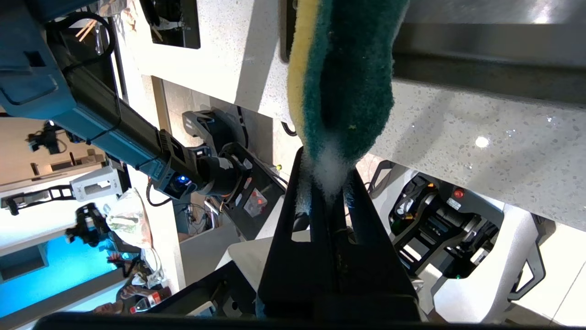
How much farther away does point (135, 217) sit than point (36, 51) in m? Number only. 1.339
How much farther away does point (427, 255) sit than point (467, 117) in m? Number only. 0.634
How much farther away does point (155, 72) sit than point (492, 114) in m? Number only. 0.654
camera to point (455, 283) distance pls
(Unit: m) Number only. 1.008
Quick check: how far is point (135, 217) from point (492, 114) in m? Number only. 1.775
